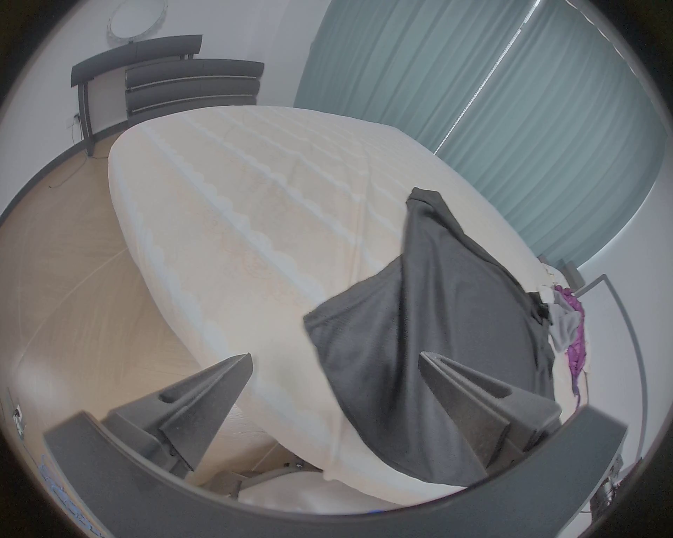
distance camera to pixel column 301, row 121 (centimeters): 37
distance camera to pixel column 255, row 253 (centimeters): 14
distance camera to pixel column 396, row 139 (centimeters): 70
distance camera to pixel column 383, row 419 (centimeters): 10
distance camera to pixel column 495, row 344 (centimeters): 18
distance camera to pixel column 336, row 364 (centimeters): 11
